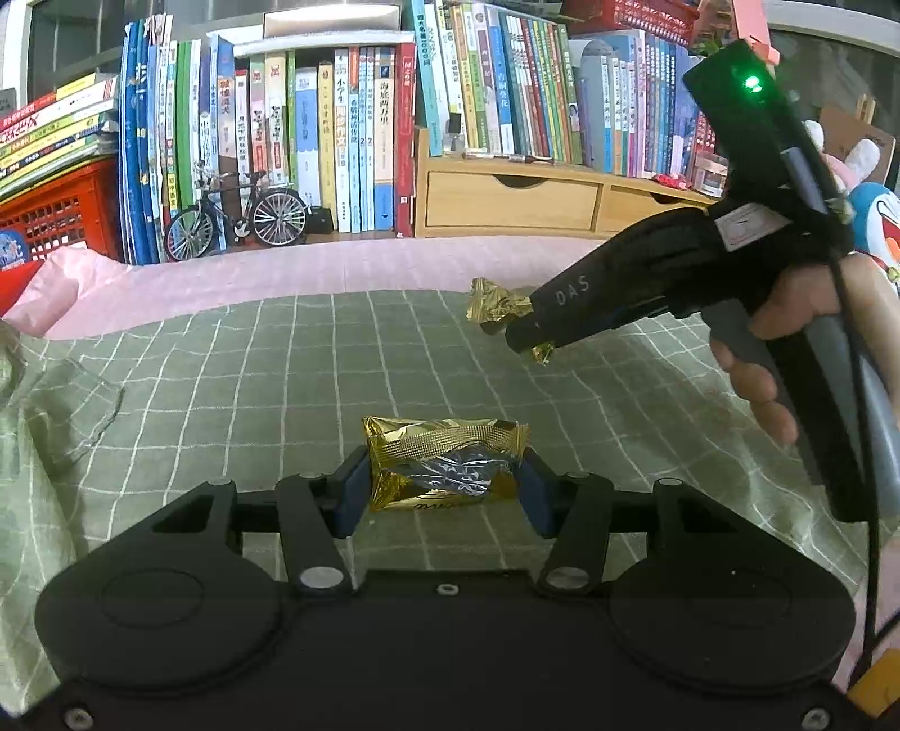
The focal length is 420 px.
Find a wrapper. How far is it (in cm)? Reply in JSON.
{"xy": [445, 463], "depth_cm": 13.4}
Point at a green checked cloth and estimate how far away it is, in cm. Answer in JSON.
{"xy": [264, 392], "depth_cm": 22.8}
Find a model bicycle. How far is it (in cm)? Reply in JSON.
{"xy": [273, 214], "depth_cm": 43.0}
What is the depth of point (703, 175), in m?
0.519
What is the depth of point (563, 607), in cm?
5.2
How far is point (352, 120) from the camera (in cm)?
41.4
